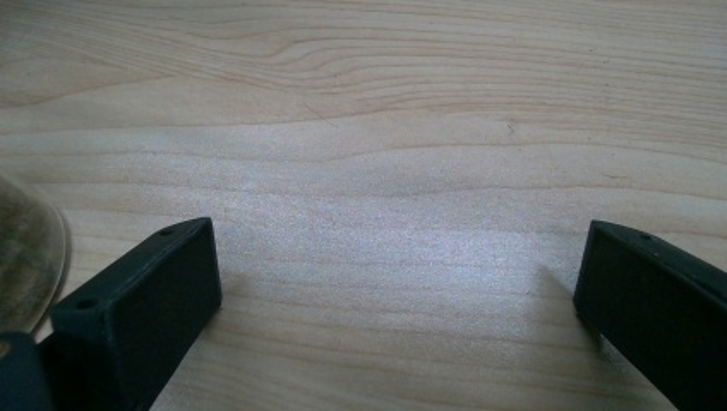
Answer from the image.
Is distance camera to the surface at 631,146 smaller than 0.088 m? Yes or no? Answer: no
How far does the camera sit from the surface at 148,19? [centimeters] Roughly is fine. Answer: about 14 cm
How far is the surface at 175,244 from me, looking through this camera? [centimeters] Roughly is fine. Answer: about 7 cm
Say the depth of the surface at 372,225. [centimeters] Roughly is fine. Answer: about 10 cm
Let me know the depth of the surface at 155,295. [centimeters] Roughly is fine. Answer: about 6 cm
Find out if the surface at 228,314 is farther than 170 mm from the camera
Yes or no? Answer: no
